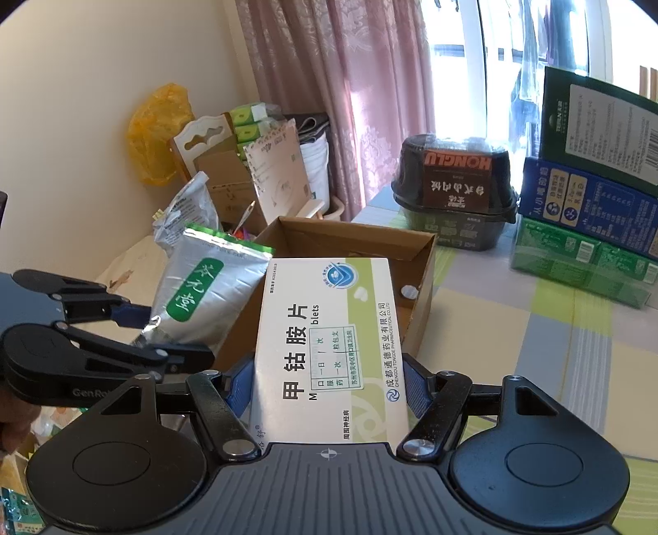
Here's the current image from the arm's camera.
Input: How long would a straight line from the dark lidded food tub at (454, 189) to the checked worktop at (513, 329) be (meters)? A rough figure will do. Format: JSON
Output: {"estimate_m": 0.21}
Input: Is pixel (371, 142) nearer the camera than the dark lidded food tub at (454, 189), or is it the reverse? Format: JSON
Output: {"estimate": "dark lidded food tub at (454, 189)"}
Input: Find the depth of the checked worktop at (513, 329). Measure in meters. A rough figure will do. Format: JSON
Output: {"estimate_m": 0.35}
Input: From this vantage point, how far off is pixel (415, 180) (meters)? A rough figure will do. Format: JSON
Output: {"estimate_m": 0.42}
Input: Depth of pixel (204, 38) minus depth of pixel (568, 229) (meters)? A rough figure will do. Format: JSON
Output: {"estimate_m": 0.91}
